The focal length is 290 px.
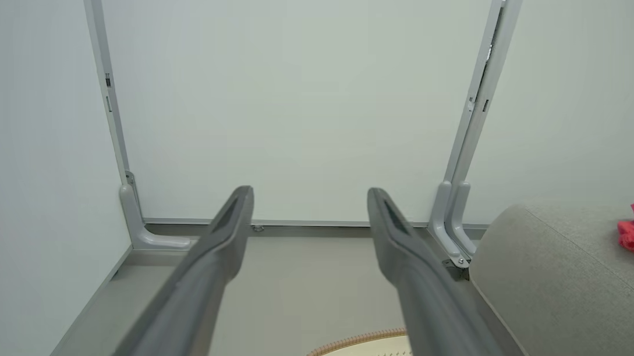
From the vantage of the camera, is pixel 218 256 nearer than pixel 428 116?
Yes

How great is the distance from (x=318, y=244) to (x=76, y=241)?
0.64 m

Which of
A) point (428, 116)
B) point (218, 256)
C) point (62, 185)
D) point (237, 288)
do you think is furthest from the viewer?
point (428, 116)

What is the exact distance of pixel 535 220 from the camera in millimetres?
571

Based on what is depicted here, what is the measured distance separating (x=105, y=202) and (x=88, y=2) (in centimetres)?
40.9

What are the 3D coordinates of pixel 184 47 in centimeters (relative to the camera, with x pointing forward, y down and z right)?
(67.0, -31.3, -31.6)

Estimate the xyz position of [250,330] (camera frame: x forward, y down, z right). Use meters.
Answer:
(0.644, 0.350, -0.153)

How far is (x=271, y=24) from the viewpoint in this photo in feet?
2.23

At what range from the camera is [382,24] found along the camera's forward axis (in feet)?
2.35

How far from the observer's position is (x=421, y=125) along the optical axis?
0.84 m

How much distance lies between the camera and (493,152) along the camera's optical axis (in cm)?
90.1

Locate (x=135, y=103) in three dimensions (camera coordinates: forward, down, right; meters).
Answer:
(0.706, -0.191, -0.464)

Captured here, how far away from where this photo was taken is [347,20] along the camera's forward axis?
700 mm

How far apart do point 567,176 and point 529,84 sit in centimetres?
37.6

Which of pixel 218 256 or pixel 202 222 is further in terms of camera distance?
pixel 202 222

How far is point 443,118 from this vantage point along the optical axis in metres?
0.84

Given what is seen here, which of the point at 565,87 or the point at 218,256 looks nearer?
the point at 218,256

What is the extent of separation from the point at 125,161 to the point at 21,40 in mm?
415

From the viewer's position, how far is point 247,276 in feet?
2.57

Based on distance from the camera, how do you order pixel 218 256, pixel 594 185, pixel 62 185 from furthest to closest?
pixel 594 185 → pixel 62 185 → pixel 218 256

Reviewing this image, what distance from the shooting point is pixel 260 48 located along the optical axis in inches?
27.46

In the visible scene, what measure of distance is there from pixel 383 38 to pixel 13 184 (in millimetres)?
789

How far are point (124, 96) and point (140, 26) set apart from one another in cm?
17.4
